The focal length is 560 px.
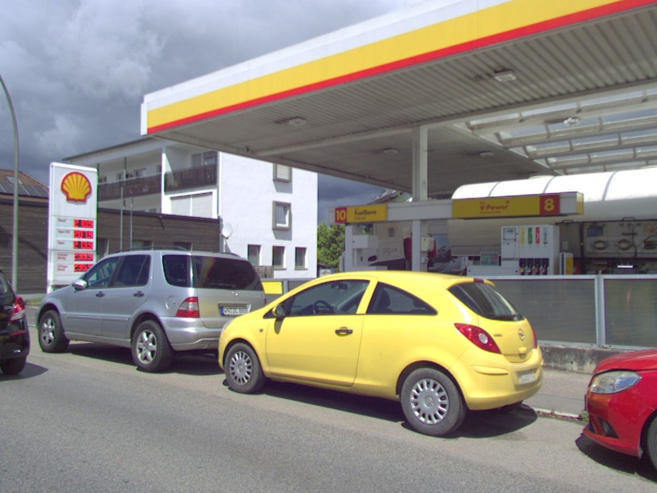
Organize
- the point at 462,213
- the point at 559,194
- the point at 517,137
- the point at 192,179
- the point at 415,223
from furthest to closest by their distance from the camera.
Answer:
the point at 192,179 > the point at 517,137 > the point at 415,223 > the point at 462,213 > the point at 559,194

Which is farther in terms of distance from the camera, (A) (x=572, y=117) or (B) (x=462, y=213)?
(A) (x=572, y=117)

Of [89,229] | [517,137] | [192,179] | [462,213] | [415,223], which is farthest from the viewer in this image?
[192,179]

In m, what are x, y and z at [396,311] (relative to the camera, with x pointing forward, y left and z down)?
(5.48, -0.65, 0.60)

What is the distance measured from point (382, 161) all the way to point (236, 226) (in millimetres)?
13403

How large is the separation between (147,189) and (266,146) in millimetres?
19640

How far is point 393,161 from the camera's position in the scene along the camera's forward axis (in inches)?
779

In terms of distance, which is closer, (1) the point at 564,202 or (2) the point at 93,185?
(1) the point at 564,202

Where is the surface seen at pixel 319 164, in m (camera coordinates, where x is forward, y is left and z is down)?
(20.34, 0.33, -2.86)

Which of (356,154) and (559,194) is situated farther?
(356,154)

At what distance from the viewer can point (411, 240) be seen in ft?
47.5

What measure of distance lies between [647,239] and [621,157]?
884 cm

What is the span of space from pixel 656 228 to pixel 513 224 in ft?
10.3

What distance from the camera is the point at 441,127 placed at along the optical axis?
1490 centimetres

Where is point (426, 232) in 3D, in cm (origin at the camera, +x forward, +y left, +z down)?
(1479, -256, -36)

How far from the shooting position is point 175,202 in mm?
32955

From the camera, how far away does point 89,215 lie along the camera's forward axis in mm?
21400

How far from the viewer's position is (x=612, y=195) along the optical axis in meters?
13.2

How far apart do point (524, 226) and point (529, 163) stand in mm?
8458

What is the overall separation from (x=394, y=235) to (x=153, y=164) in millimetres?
25124

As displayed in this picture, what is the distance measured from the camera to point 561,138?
16.9m

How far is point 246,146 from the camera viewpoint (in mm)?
17316

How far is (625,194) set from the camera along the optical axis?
1308 cm
